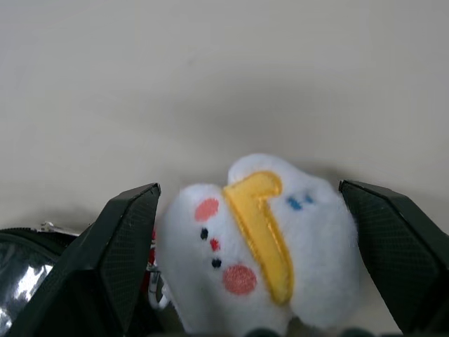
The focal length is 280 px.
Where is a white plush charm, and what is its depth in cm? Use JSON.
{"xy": [257, 252], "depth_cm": 7.9}
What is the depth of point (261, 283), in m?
0.08
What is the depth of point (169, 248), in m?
0.09
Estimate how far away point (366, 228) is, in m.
0.08
